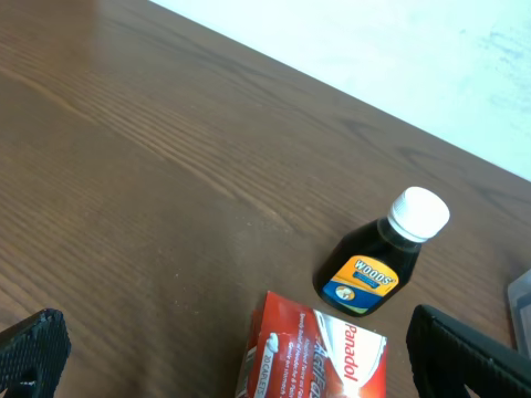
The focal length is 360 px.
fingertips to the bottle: 18.0 centimeters
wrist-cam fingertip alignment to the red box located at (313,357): right by 5.0 centimeters, down by 10.6 centimeters
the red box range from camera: 21.3 centimeters
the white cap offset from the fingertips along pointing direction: 11.7 centimeters
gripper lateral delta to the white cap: right by 11.4 centimeters
